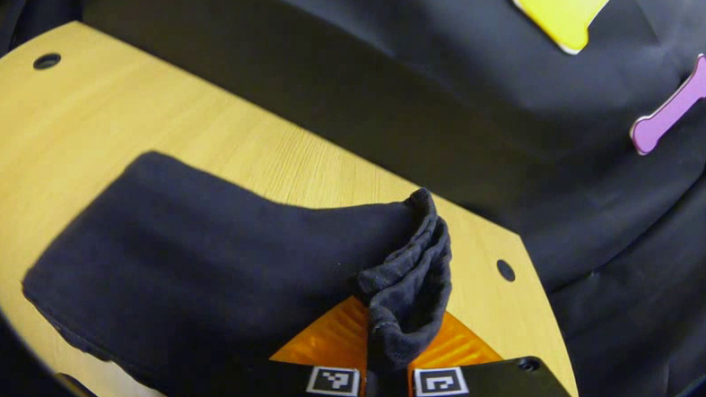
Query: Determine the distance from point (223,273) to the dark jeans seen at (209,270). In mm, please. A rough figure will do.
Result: 9mm
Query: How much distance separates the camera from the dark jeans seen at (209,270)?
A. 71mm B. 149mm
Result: B
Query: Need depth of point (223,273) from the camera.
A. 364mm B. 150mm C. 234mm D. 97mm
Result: B
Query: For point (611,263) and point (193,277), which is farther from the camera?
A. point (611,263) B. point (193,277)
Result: A
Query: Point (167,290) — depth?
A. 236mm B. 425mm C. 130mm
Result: C
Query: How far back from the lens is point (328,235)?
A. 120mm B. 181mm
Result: B
